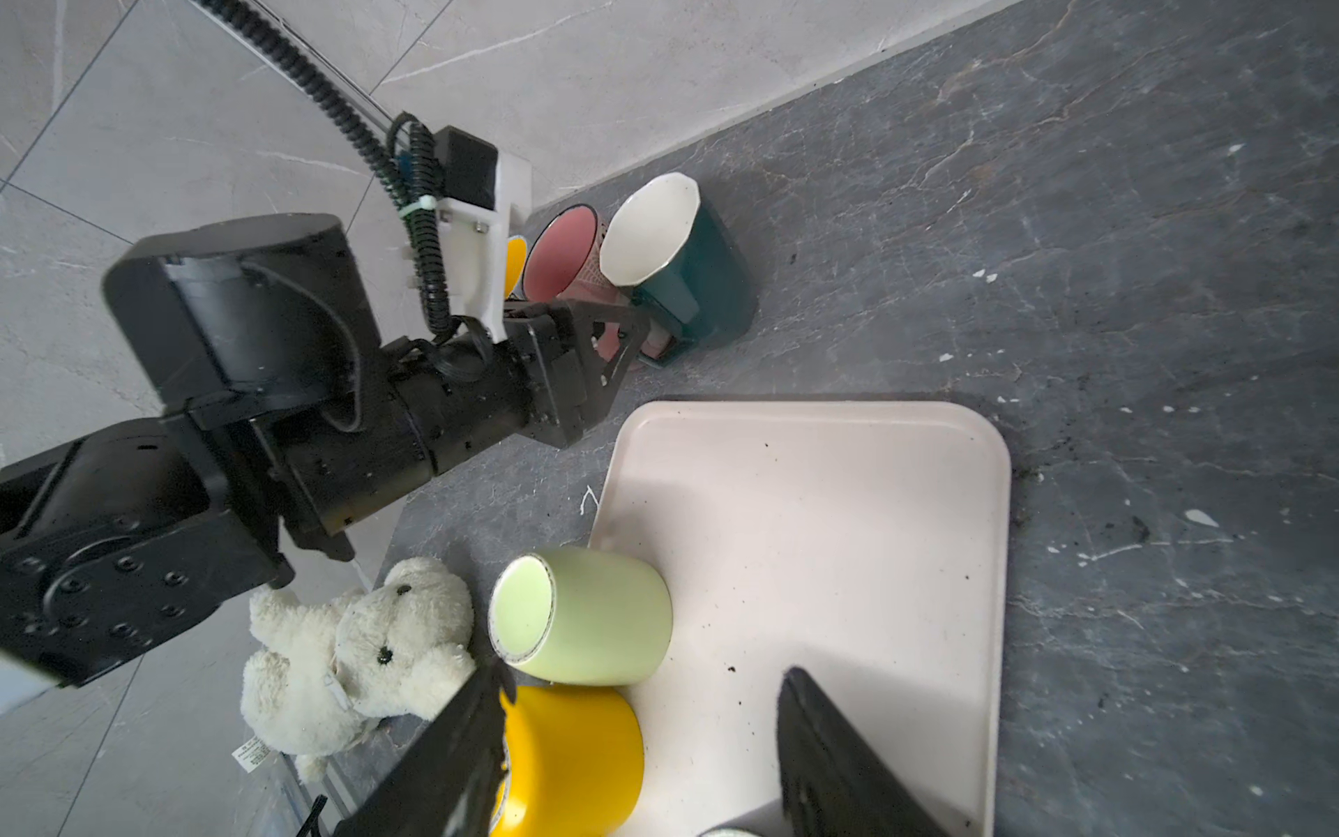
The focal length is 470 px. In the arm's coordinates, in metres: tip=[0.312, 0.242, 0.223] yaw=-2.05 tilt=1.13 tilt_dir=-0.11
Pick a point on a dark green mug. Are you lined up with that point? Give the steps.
Dark green mug: at (671, 259)
Where the gripper would land if it went straight down: (882, 700)
Error right in the image ≈ -0.040 m
Error up in the image ≈ 0.226 m
Image right, in the arm's axes = (cos(yaw), sin(yaw)) = (cos(-2.05), sin(-2.05)) = (-0.461, -0.887)
Image up, in the arm's axes = (-sin(yaw), cos(yaw)) = (0.887, -0.461)
Move = error right × image right + error up × image up = -0.040 × (-0.461, -0.887) + 0.226 × (0.887, -0.461) = (0.219, -0.069) m
Goal = tip + move = (0.312, 0.242) + (0.219, -0.069) = (0.531, 0.173) m
Distance to move = √(0.219² + (-0.069)²) = 0.230 m
Lined up (within 0.02 m)? 0.230 ≥ 0.02, so no
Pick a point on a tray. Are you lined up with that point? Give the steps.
Tray: at (816, 518)
Where the gripper would land if it went straight down: (882, 700)
Error right in the image ≈ -0.014 m
Error up in the image ≈ 0.093 m
Image right, in the arm's axes = (cos(yaw), sin(yaw)) = (cos(-2.05), sin(-2.05)) = (-0.461, -0.887)
Image up, in the arm's axes = (-sin(yaw), cos(yaw)) = (0.887, -0.461)
Move = error right × image right + error up × image up = -0.014 × (-0.461, -0.887) + 0.093 × (0.887, -0.461) = (0.089, -0.030) m
Goal = tip + move = (0.312, 0.242) + (0.089, -0.030) = (0.401, 0.212) m
Distance to move = √(0.089² + (-0.030)²) = 0.094 m
Lined up (within 0.02 m)? 0.094 ≥ 0.02, so no
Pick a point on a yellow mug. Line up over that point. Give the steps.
Yellow mug: at (569, 792)
Where the gripper would land if it went straight down: (882, 700)
Error right in the image ≈ -0.158 m
Error up in the image ≈ -0.037 m
Image right, in the arm's axes = (cos(yaw), sin(yaw)) = (cos(-2.05), sin(-2.05)) = (-0.461, -0.887)
Image up, in the arm's axes = (-sin(yaw), cos(yaw)) = (0.887, -0.461)
Move = error right × image right + error up × image up = -0.158 × (-0.461, -0.887) + (-0.037) × (0.887, -0.461) = (0.040, 0.157) m
Goal = tip + move = (0.312, 0.242) + (0.040, 0.157) = (0.352, 0.399) m
Distance to move = √(0.040² + 0.157²) = 0.162 m
Lined up before moving (within 0.02 m)? 0.162 ≥ 0.02, so no
